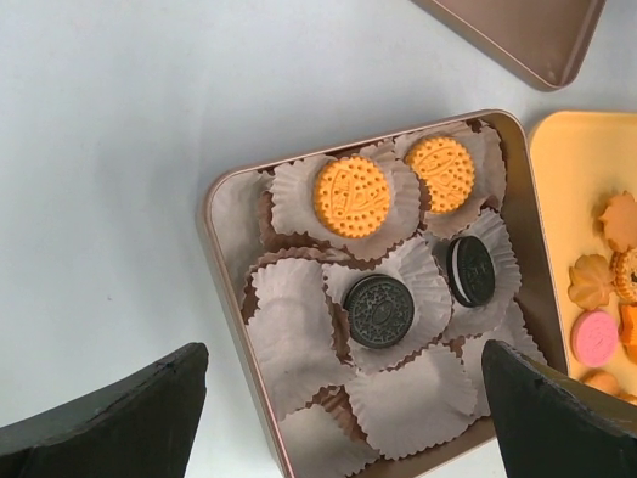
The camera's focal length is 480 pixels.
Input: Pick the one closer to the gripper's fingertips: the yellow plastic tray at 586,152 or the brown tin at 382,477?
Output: the brown tin
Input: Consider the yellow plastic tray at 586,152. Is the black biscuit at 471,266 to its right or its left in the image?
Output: left
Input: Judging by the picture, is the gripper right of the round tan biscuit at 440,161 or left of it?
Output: left
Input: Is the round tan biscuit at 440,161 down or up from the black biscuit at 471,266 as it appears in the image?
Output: up
